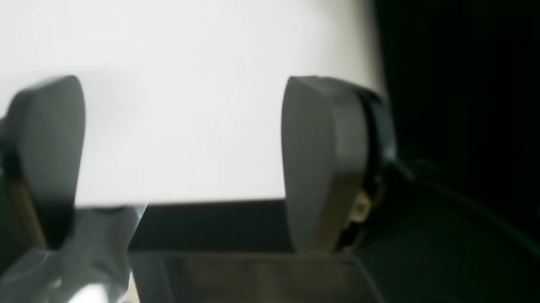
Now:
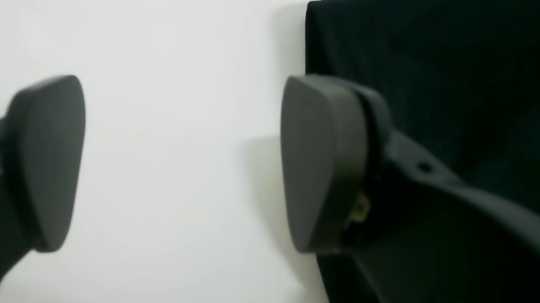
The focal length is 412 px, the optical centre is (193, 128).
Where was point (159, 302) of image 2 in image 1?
[125, 86]
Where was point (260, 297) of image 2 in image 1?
[267, 60]
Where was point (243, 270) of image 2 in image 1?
[240, 21]
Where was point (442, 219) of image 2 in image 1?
on the gripper
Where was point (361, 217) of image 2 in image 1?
on the gripper
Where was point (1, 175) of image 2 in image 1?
on the gripper
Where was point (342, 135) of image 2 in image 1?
on the gripper
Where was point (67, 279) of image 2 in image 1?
out of view
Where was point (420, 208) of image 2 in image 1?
on the gripper
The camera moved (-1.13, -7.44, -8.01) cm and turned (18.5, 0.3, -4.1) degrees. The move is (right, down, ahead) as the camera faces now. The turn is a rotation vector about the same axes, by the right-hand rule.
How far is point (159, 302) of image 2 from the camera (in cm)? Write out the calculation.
Same point in image 1: (125, 86)
Lens distortion: small
With the camera's turn undone = (125, 86) rotated by (-18.5, -0.3, 4.1) degrees = (120, 216)
Shift in y = 216 - 302 = -86 px
Pixels from centre = 216 - 128 = 88 px
Depth = (focal length × move down - pixels from centre × move ahead) / shift = (412 × (-7.44) - 88 × (-8.01)) / (-86) = (-3065.28 - (-704.88)) / (-86) = -2360.4 / (-86) = 27.4 cm
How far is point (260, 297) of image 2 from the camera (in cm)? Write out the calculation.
Same point in image 1: (267, 60)
Lens distortion: small
With the camera's turn undone = (267, 60) rotated by (-18.5, -0.3, 4.1) degrees = (265, 200)
Shift in y = 200 - 297 = -97 px
Pixels from centre = 200 - 128 = 72 px
Depth = (focal length × move down - pixels from centre × move ahead) / shift = (412 × (-7.44) - 72 × (-8.01)) / (-97) = (-3065.28 - (-576.72)) / (-97) = -2488.56 / (-97) = 25.7 cm
